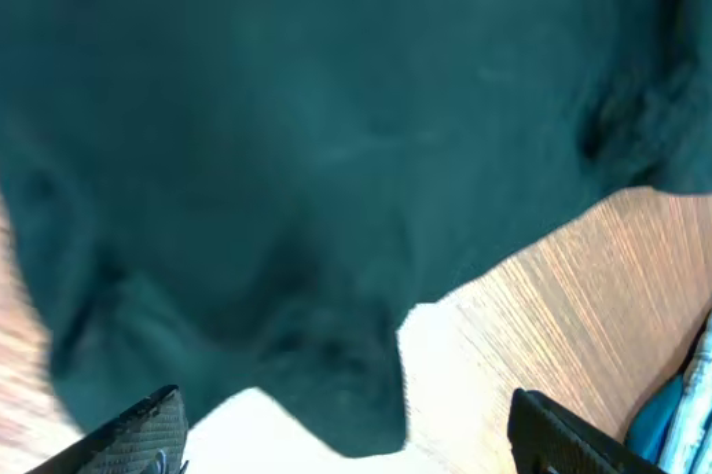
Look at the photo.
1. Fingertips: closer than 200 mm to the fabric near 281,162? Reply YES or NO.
YES
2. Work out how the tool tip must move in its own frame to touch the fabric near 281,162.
25 mm left, 35 mm up, 72 mm forward
